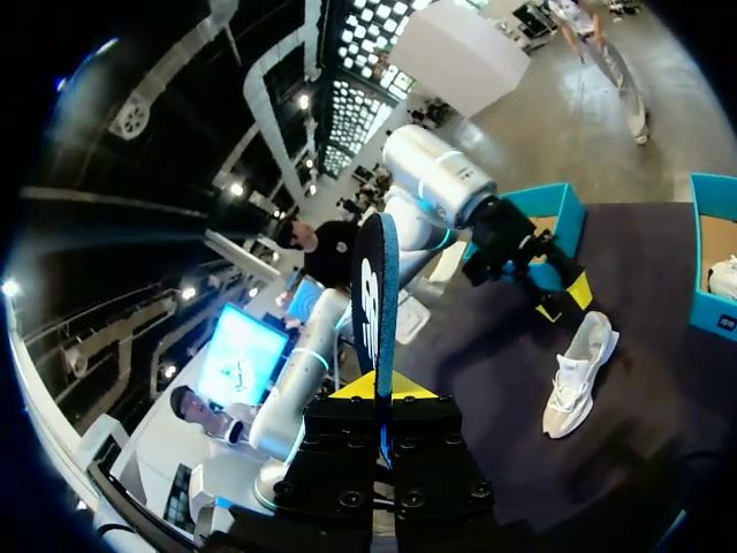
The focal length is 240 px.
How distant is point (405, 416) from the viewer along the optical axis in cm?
7.5

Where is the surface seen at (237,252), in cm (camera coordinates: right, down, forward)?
(-400.0, -82.6, 570.7)

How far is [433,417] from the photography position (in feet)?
0.24

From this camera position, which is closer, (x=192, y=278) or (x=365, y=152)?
(x=192, y=278)

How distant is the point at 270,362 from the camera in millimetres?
1930

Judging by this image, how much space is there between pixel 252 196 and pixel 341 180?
2802mm

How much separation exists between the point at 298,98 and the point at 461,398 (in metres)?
7.35

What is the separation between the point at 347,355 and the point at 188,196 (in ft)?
15.79

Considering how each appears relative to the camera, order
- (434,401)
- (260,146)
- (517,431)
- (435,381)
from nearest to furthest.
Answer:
(434,401)
(517,431)
(435,381)
(260,146)

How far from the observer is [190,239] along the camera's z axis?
449.3 cm

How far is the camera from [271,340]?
6.289ft

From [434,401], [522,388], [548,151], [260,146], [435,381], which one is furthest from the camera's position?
[260,146]

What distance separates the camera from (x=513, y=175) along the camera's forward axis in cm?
244.1

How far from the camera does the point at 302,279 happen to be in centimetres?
335.3

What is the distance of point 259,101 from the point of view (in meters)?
3.80

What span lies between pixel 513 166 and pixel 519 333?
277.1 centimetres

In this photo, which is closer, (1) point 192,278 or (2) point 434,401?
(2) point 434,401

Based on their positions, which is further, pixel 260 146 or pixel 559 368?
pixel 260 146

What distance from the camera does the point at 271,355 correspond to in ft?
6.32

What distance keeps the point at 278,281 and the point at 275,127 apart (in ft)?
13.86

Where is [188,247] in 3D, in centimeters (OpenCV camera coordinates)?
(-488.6, -89.8, 452.6)

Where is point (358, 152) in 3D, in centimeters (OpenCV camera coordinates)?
(-81.8, -410.7, 682.3)

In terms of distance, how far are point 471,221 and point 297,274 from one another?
11.224 ft
